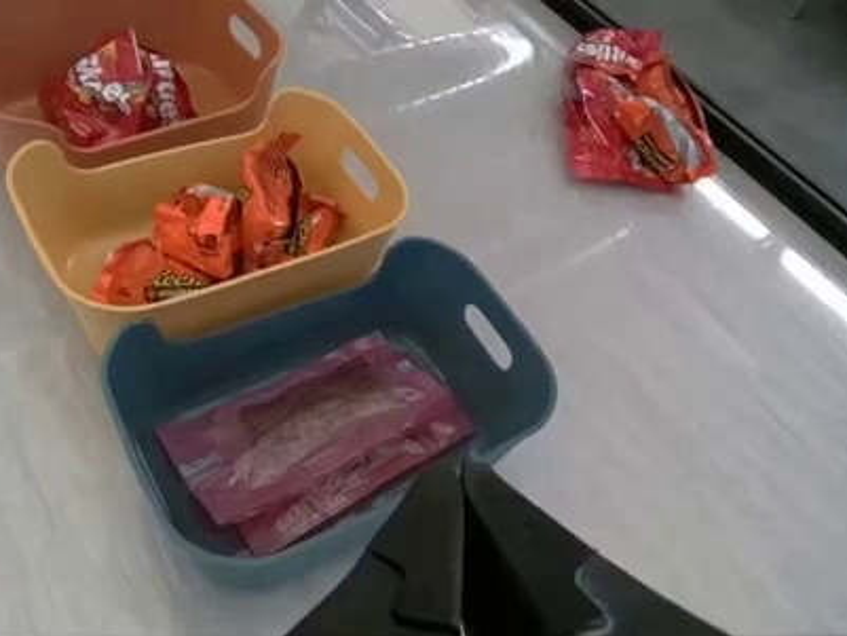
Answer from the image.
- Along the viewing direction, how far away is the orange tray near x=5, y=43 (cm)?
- 34.9 cm
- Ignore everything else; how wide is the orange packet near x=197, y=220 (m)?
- 0.039 m
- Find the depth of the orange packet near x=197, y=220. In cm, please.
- 30.8 cm
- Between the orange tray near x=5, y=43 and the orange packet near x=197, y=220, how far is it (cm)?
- 15.6 cm
